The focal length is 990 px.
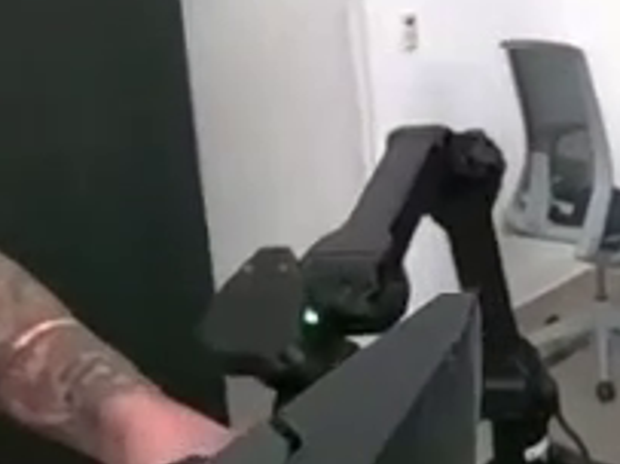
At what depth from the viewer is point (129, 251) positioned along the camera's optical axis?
2448 millimetres

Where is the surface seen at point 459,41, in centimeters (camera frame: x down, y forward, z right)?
(-66.9, 343.6, 52.0)

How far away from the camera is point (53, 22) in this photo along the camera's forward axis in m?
2.250

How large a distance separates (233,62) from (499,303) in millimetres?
2648

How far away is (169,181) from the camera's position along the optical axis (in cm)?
248.3

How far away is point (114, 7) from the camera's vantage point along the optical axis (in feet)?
7.626

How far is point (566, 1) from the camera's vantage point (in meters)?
3.571

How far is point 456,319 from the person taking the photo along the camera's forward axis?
9.7 cm

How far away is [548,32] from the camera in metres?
3.551

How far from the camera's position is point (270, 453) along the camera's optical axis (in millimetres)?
75

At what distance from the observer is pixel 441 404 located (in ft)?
0.283

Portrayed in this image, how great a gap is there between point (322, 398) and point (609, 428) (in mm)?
3201

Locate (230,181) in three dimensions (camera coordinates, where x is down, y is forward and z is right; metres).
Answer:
(-0.181, 3.651, -0.255)

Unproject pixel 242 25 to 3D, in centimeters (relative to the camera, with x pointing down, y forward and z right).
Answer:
(-70.3, 349.3, -21.3)

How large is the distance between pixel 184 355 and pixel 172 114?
0.587m

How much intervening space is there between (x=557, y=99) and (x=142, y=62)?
55.06 inches

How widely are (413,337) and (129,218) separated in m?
2.376
